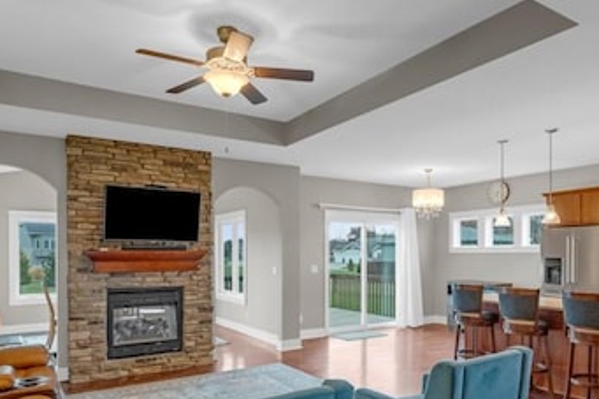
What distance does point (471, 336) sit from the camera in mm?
5297

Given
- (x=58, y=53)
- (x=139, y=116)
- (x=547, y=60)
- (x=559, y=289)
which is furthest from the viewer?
(x=559, y=289)

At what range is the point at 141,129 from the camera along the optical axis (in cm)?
496

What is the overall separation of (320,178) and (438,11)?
189 inches

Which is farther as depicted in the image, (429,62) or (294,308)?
(294,308)

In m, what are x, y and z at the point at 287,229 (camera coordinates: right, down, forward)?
(-0.17, 0.46, 6.69)

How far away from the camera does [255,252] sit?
7.73 m

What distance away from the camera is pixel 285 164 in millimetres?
6723

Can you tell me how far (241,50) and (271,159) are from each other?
10.6ft

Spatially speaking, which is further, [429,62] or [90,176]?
[90,176]

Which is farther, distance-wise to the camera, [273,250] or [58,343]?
[273,250]

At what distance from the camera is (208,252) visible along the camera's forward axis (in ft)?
19.1

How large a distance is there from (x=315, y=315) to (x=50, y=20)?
5.60m

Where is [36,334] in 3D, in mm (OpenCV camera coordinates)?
(-4379, 2278, 7635)

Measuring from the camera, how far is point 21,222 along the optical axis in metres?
7.97

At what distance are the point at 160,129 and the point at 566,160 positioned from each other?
535cm

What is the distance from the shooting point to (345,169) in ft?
23.8

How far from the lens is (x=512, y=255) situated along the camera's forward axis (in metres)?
7.83

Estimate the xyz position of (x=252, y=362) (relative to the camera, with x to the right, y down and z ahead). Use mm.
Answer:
(-602, 2091, 5756)

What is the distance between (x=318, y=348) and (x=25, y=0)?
5261 mm

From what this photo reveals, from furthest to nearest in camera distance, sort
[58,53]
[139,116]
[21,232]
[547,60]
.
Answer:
[21,232]
[139,116]
[58,53]
[547,60]

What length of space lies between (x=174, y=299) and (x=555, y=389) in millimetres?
4255

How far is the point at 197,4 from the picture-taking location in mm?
3145
